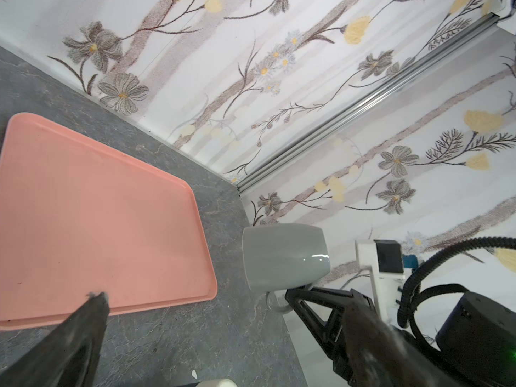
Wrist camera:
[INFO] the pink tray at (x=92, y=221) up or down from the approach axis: down
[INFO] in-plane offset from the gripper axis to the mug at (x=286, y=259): 7.7 centimetres right; 13.0 centimetres down
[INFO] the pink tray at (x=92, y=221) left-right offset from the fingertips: 19.1 centimetres left
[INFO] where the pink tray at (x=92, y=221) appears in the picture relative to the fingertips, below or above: above
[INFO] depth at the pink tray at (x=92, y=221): 34.8 centimetres
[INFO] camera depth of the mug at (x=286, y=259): 28.8 centimetres
